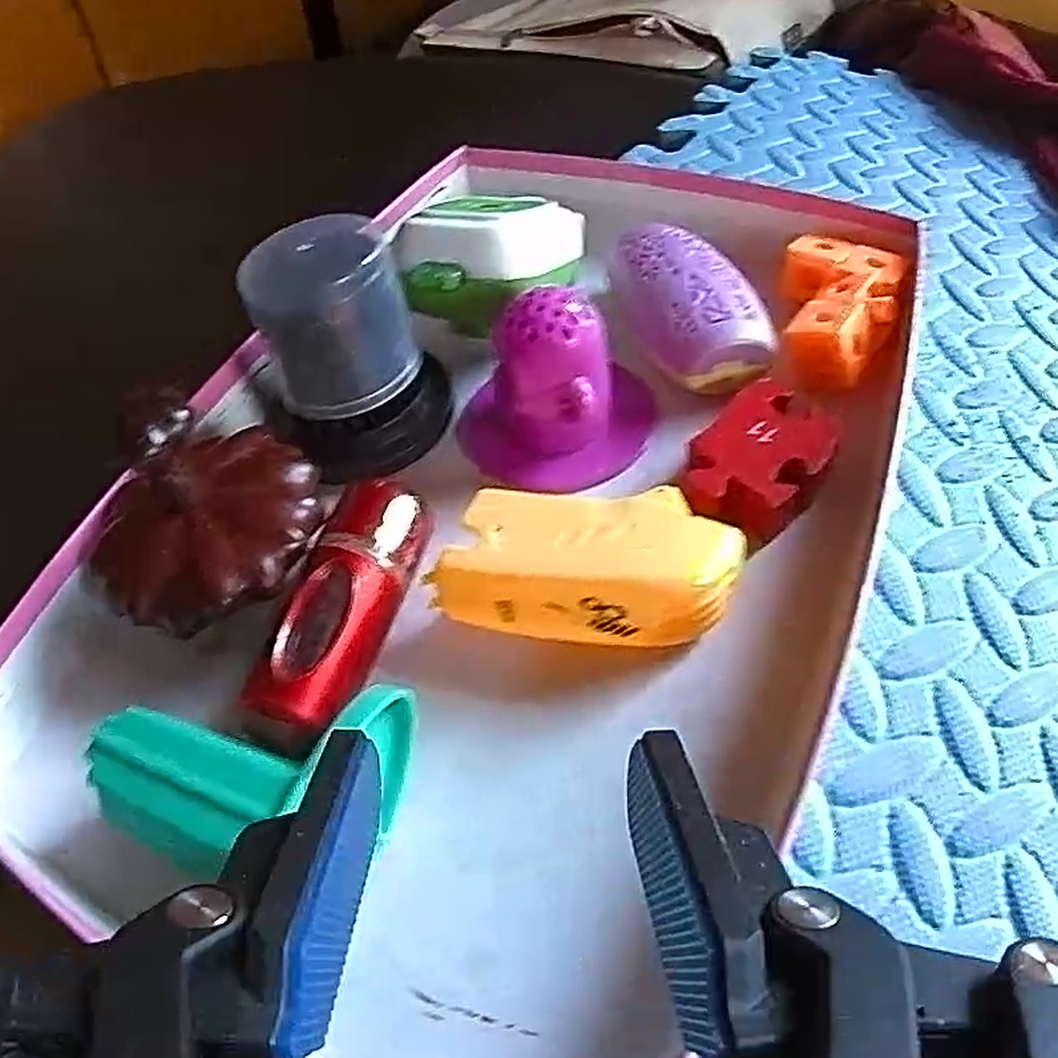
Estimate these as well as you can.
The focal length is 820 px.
1. The yellow toy at column 641, row 574 is how far from the camera, in inches? Round it. Number only.
7
2. What does the yellow toy at column 641, row 574 measure lengthwise, in inches? Round it. Number only.
3
3. Could you check which is nearer to the camera, the red can at column 338, row 612 or the pink-rimmed tray at column 501, row 1037?
pink-rimmed tray
4. How distant is the pink-rimmed tray at column 501, row 1037 from the red can at column 338, row 612, in inches? Round it. Number only.
4
